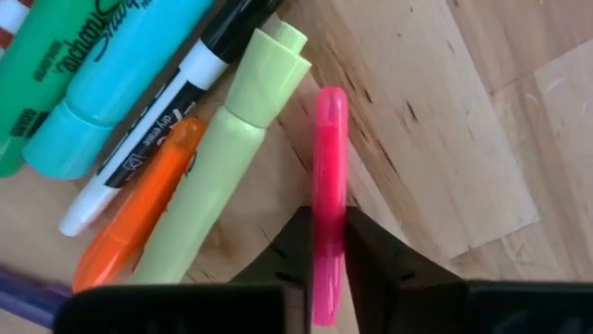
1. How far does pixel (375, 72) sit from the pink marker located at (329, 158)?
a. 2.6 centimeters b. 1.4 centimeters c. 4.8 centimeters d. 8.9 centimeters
a. 2.6 centimeters
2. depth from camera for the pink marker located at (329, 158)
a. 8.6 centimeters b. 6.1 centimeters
a. 8.6 centimeters
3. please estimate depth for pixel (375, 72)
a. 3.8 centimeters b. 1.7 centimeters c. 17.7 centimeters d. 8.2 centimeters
d. 8.2 centimeters
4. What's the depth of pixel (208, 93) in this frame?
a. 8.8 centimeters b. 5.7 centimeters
a. 8.8 centimeters
